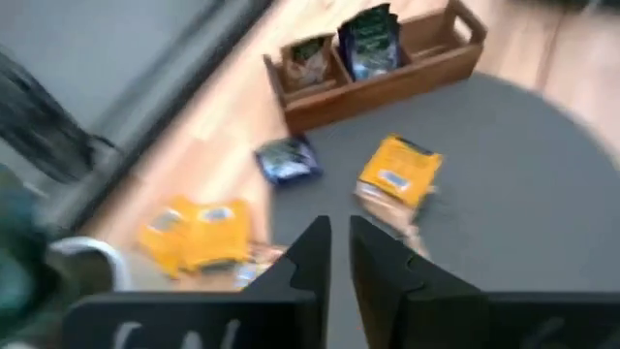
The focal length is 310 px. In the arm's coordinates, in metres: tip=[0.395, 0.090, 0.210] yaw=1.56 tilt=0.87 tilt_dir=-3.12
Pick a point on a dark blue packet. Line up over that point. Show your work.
Dark blue packet: at (288, 161)
Spot straight below the gripper: (334, 309)
Gap right in the picture ≈ -0.046 m
Gap up in the picture ≈ 0.149 m
Picture right, in the arm's axes = (cos(yaw), sin(yaw)) = (cos(1.56), sin(1.56)) = (0.011, 1.000)
Picture up, in the arm's axes = (-sin(yaw), cos(yaw)) = (-1.000, 0.011)
Move = gap right · picture right + gap up · picture up = -0.046 · (0.011, 1.000) + 0.149 · (-1.000, 0.011) = (-0.150, -0.044) m
Goal = tip + move = (0.395, 0.090) + (-0.150, -0.044) = (0.245, 0.046) m
Distance to move = √((-0.150)² + (-0.044)²) = 0.156 m
Already lined up (within 0.02 m)? 0.156 ≥ 0.02, so no
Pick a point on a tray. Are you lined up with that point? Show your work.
Tray: at (387, 73)
Spot straight below the gripper: (334, 309)
Gap right in the picture ≈ 0.067 m
Gap up in the picture ≈ 0.235 m
Picture right, in the arm's axes = (cos(yaw), sin(yaw)) = (cos(1.56), sin(1.56)) = (0.011, 1.000)
Picture up, in the arm's axes = (-sin(yaw), cos(yaw)) = (-1.000, 0.011)
Move = gap right · picture right + gap up · picture up = 0.067 · (0.011, 1.000) + 0.235 · (-1.000, 0.011) = (-0.234, 0.070) m
Goal = tip + move = (0.395, 0.090) + (-0.234, 0.070) = (0.161, 0.160) m
Distance to move = √((-0.234)² + 0.070²) = 0.244 m
Lined up (within 0.02 m)? 0.244 ≥ 0.02, so no
